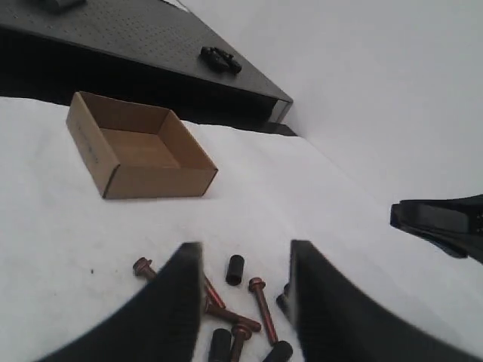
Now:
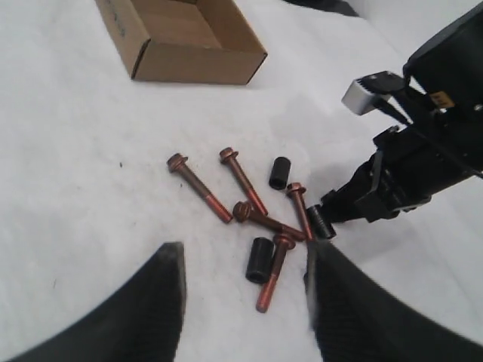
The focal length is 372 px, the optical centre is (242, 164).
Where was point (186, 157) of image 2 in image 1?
[150, 261]
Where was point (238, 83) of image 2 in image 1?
[195, 195]
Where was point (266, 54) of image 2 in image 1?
[216, 170]
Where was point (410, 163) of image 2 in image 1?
moved
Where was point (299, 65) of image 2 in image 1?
[248, 177]
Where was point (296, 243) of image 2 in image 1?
[253, 333]
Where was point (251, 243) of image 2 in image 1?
[211, 335]
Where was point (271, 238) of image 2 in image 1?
[229, 329]
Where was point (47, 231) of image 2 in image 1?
[27, 333]
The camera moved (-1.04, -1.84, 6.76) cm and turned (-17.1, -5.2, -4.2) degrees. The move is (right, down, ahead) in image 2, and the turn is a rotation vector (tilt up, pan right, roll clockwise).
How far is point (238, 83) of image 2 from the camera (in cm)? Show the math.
Match in image 1: (195, 195)
Lens distortion: small
With the camera's turn undone = (195, 195) rotated by (17.1, 5.2, 4.2) degrees = (231, 80)
Disparity in x = 231 - 238 = -7 px, too small to triangulate
Depth by eye: about 44.3 cm
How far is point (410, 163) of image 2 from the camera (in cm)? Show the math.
Match in image 1: it moved, so can't triangulate
Depth by eye: about 30.2 cm
